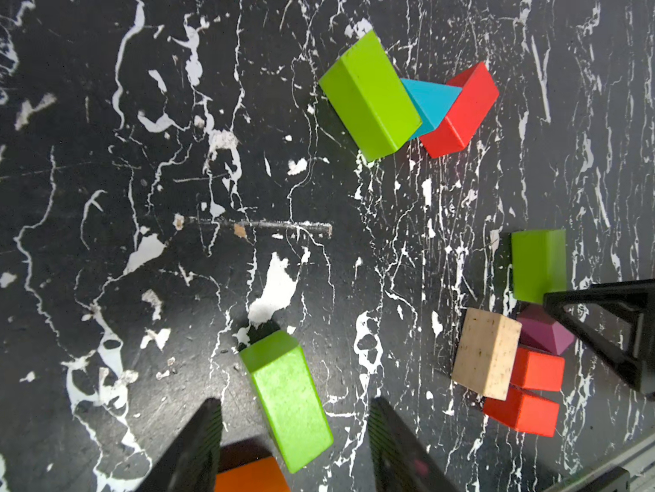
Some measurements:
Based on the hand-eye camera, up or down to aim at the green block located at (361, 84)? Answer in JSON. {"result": "up"}
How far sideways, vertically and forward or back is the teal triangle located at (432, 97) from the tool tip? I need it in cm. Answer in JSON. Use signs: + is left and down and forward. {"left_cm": -8.7, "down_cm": -8.8, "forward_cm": 14.2}
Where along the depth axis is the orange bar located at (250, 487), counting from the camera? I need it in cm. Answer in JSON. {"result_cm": 15.3}
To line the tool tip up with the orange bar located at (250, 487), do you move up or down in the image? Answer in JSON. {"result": "down"}
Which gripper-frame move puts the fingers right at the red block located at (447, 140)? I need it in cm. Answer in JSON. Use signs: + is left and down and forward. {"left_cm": -10.6, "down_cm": -6.3, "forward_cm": 15.0}
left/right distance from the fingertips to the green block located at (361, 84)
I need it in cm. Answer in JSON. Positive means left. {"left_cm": -3.7}
